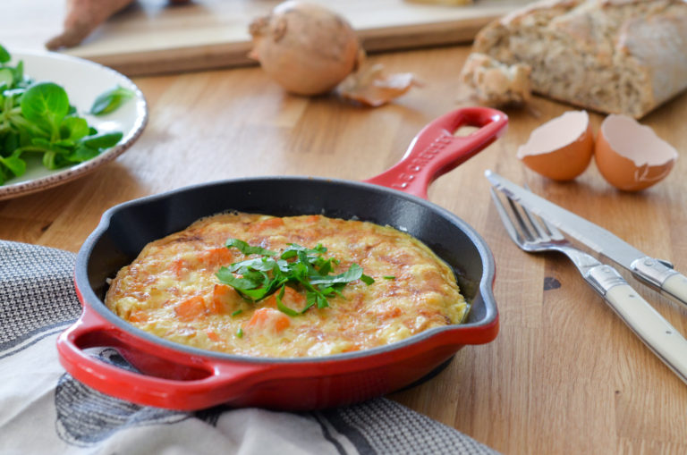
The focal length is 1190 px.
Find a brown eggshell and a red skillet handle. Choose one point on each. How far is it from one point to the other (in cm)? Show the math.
Brown eggshell: pixel (631, 154), depth ≈ 73.8 cm
Red skillet handle: pixel (145, 385), depth ≈ 48.3 cm
Offset across the image ≈ 28.2 cm
Depth offset = 73.8 - 48.3 = 25.5 cm
Distance = √(offset across the image² + depth offset²) = √(28.2² + 25.5²) = 38.0 cm
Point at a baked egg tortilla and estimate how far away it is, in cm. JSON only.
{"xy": [264, 323], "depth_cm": 53.8}
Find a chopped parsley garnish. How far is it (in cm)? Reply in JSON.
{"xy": [288, 273], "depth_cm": 56.6}
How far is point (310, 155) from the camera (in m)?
0.810
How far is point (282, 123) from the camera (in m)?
0.864
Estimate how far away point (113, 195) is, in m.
0.749
